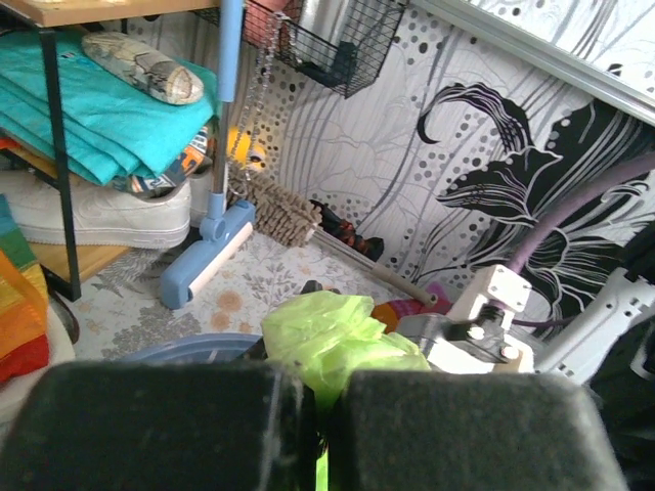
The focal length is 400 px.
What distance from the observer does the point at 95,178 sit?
413mm

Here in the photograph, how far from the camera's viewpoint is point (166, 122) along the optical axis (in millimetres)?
454

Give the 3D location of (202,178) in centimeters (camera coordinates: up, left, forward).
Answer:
(11.2, 19.2, 60.8)

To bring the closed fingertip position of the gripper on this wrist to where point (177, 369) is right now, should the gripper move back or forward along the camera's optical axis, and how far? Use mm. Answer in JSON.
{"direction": "back", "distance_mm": 115}

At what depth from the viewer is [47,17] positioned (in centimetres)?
31.0

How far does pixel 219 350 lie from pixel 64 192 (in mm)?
297

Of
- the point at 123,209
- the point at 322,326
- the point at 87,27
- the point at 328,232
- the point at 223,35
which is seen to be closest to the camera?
the point at 322,326

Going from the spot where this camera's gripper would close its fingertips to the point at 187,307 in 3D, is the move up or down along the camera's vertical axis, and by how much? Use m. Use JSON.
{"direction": "down", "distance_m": 0.069}

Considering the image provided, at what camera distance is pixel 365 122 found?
75.2cm

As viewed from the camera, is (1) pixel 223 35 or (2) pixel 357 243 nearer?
(1) pixel 223 35

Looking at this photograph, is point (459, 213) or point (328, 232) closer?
point (459, 213)

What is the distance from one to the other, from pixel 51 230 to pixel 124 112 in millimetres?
225

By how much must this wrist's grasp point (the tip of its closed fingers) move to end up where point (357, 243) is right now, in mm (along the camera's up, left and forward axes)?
(32, -67, 703)

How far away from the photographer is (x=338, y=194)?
2.835 ft

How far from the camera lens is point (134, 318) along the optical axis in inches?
22.01

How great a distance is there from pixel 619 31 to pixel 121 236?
0.743 m

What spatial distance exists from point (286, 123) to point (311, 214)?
0.710 ft

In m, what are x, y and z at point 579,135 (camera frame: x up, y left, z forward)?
(0.178, -0.388, 0.605)

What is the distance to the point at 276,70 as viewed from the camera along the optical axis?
30.62 inches

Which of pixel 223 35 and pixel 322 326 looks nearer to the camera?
pixel 322 326

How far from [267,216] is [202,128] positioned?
0.867 ft

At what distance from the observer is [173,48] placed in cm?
77.0

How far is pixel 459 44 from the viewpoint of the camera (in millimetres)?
615

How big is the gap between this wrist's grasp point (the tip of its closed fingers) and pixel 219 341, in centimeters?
12.9

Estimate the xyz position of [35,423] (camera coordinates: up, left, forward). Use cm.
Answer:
(-1.4, 2.3, 3.1)

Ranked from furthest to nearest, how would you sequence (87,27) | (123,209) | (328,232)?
(328,232)
(87,27)
(123,209)

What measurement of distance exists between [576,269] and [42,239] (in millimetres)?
863
